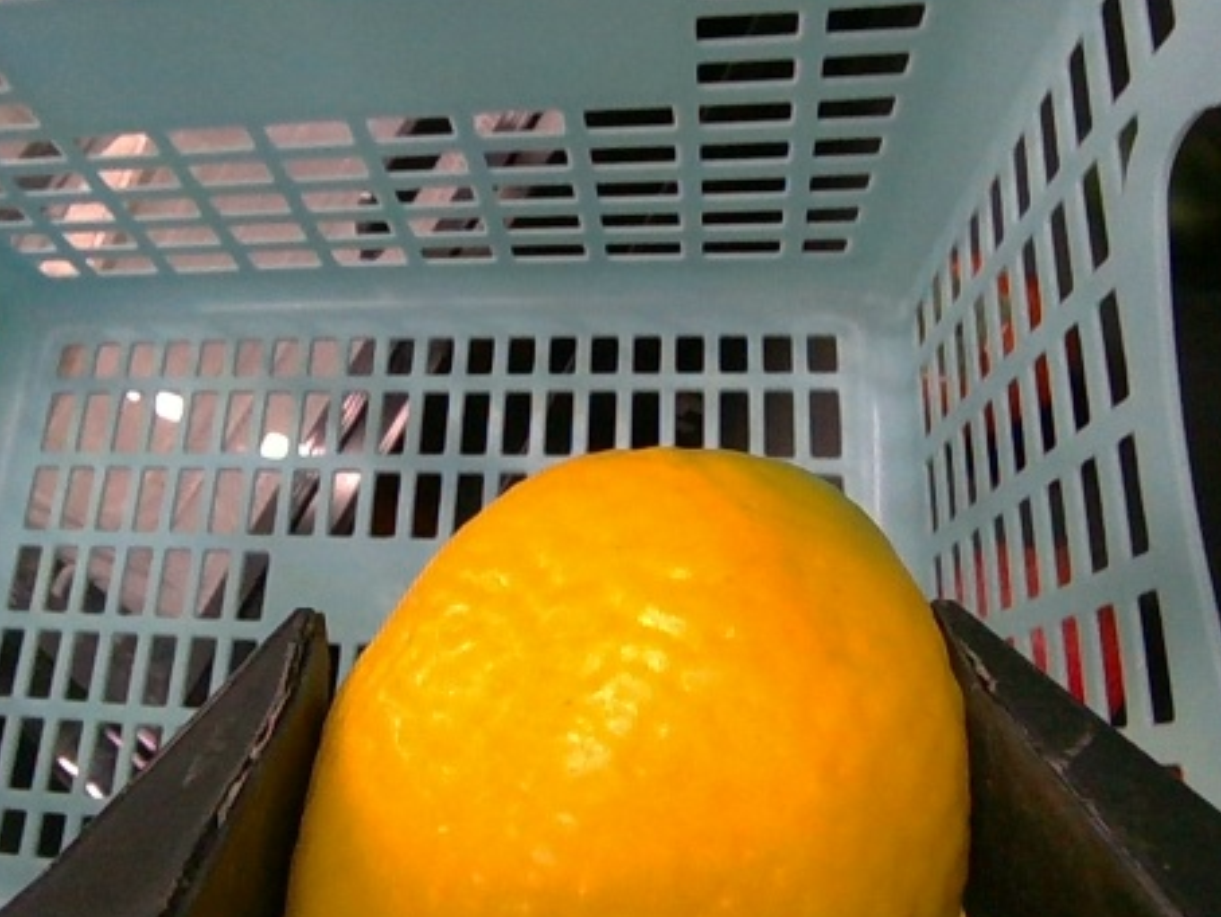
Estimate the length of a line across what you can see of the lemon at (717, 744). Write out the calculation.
True span ~ 5.1 cm
Opposite edges: (321, 744), (966, 744)
Apparent span = 966 - 321 = 645 px
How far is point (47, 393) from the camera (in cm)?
39.4
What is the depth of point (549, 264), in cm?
35.4
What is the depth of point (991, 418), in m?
0.269
